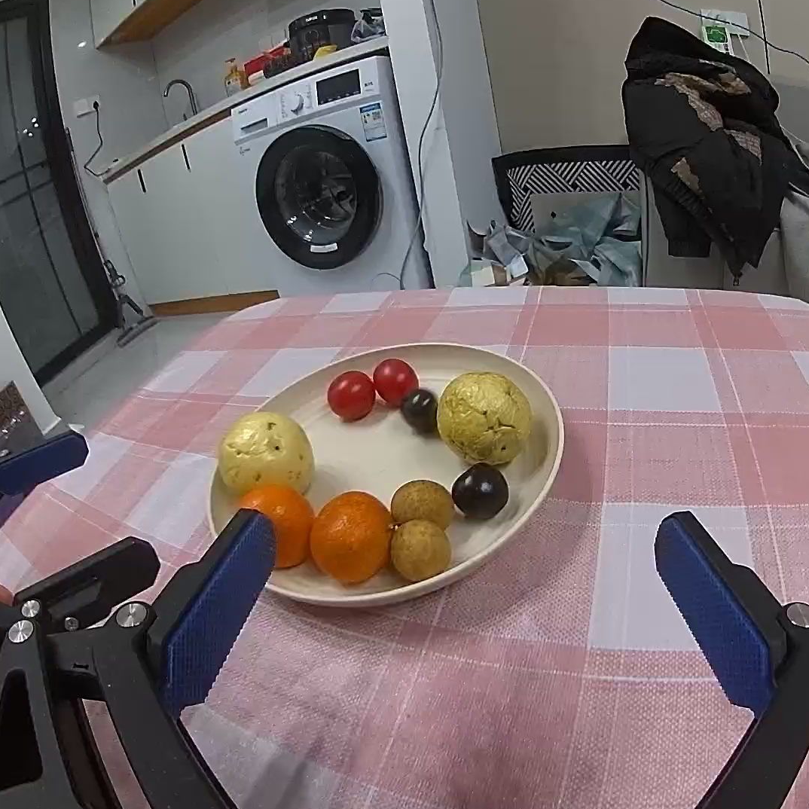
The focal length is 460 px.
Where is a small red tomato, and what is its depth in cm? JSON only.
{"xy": [350, 396], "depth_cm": 29.3}
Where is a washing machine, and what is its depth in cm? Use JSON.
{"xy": [321, 145], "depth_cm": 132.3}
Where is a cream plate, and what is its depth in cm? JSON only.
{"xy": [375, 454], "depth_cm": 27.1}
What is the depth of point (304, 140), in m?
1.32
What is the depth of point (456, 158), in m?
1.45
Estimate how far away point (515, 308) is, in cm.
41.3
